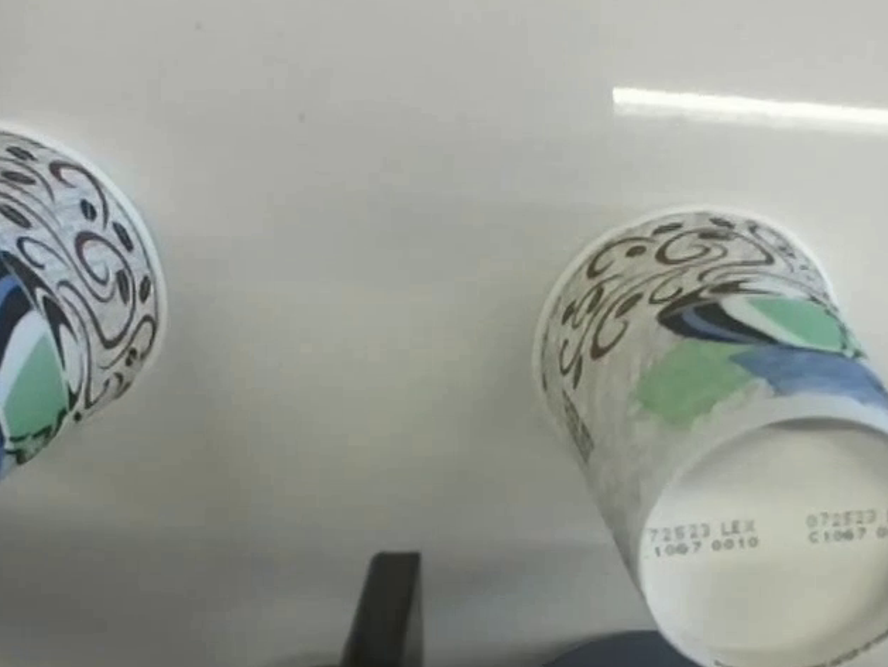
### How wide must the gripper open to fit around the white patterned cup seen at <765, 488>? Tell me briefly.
61mm or so.

